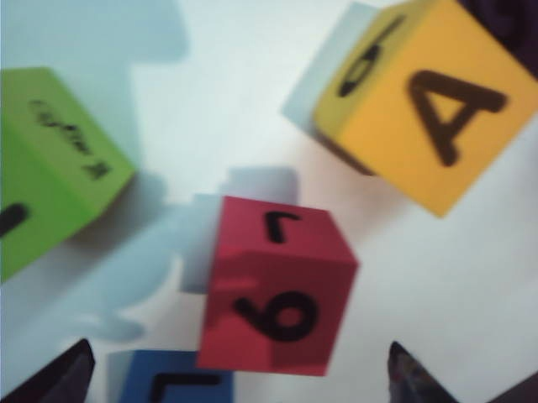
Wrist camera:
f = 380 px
- In the direction the gripper is pointing, how far off is the red block at pixel (277, 286)?
- 32 millimetres
